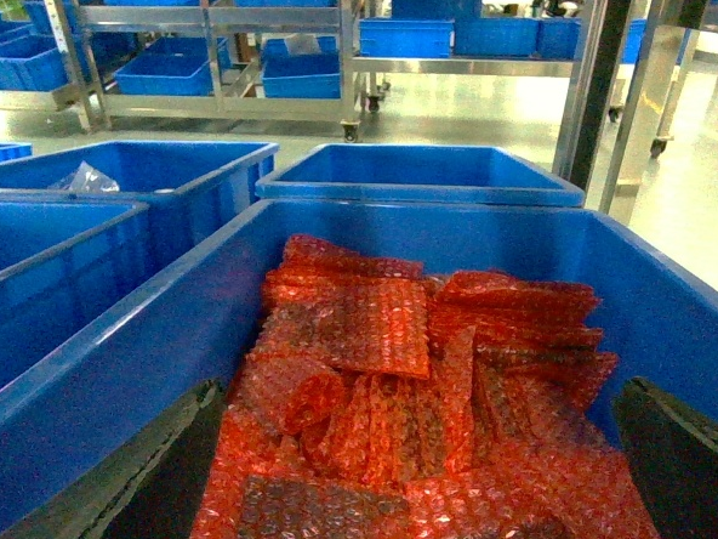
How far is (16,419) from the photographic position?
0.185 metres

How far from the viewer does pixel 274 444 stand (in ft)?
0.891

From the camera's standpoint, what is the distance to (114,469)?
7.2 centimetres

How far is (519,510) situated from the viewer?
22.7cm

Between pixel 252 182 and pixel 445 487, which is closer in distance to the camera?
pixel 445 487

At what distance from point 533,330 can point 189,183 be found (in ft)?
1.401

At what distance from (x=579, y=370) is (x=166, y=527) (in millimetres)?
380

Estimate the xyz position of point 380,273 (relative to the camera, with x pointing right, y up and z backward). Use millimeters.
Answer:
(20, -5, -469)

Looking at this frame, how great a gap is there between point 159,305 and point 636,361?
33.3 centimetres

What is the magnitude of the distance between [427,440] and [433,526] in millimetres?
73

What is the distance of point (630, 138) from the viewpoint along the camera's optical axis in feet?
2.324

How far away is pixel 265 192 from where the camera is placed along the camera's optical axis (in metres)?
0.526

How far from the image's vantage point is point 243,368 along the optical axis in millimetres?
393

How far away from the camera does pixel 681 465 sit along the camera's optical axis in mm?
80

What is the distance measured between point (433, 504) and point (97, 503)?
0.209m

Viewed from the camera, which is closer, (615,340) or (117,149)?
(615,340)

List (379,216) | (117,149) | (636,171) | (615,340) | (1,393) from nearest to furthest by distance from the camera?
(1,393) < (615,340) < (379,216) < (636,171) < (117,149)

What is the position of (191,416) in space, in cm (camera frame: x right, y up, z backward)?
(-2.9, -2.5, -8.3)

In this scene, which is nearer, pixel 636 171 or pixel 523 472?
pixel 523 472

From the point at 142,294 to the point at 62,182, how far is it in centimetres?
60.7

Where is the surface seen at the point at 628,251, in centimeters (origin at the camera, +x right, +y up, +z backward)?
(21.9, 1.4, -38.7)

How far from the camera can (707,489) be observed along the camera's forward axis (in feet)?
0.244

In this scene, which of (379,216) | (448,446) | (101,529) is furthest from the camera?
(379,216)
